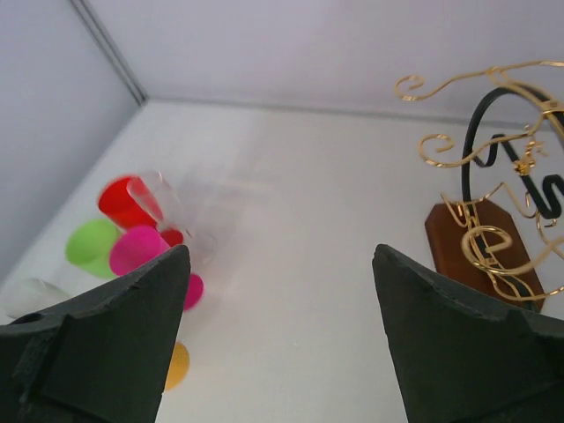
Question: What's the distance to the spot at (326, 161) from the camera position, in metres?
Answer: 0.738 m, roughly.

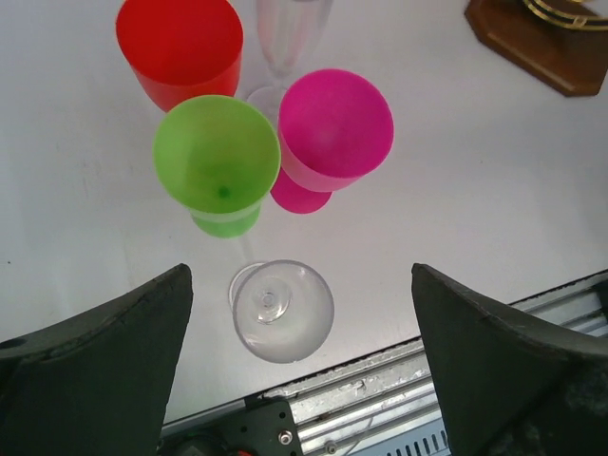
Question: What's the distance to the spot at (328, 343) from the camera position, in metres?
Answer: 0.404 m, roughly.

